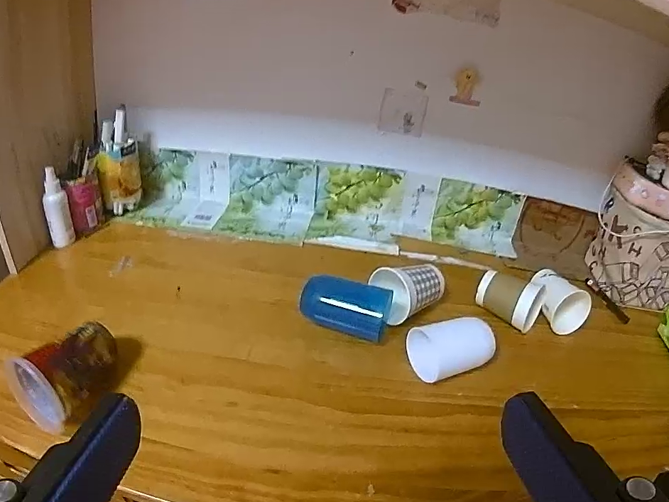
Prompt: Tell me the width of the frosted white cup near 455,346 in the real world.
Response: 5.9 cm

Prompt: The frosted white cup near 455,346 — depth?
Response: 45.2 cm

